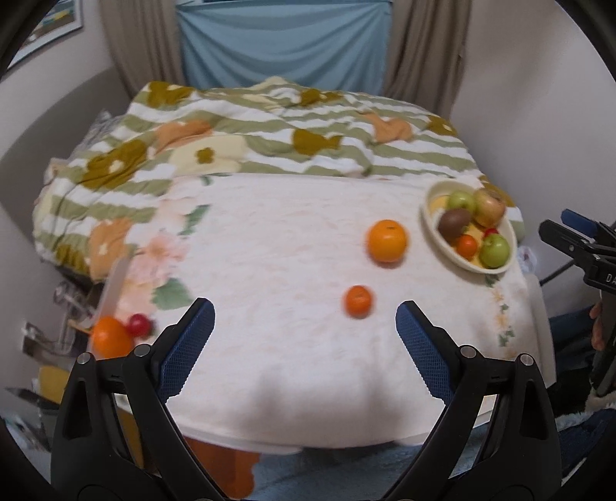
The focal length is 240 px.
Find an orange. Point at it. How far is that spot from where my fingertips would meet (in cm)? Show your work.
Where the fingertips would meet: pixel (306, 297), depth ≈ 13.1 cm
Orange: pixel (388, 242), depth ≈ 28.3 cm
Ahead = object depth − fingertip depth = 28.3 − 13.1 = 15.2 cm
Right of the fingertips ≈ 10.2 cm
Down from the fingertips ≈ -2.6 cm
Distance = √(ahead² + right² + down²) = √(15.2² + 10.2² + (-2.6)²) = 18.5 cm
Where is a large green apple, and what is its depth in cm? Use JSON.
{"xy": [495, 253], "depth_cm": 27.2}
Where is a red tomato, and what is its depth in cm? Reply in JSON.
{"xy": [138, 326], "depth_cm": 22.4}
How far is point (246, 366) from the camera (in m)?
0.229
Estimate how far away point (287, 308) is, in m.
0.274
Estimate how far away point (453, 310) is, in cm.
26.8
